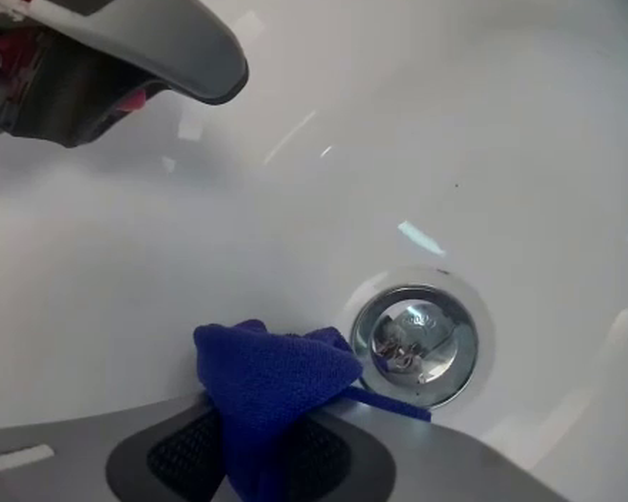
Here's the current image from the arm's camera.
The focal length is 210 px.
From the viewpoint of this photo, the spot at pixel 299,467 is 7 cm away.
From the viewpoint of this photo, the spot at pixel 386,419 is 6 cm away.
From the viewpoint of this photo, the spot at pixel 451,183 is 15 cm away.
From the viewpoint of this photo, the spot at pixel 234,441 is 6 cm away.
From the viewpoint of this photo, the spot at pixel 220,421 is 7 cm away.
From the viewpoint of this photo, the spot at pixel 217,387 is 7 cm away.
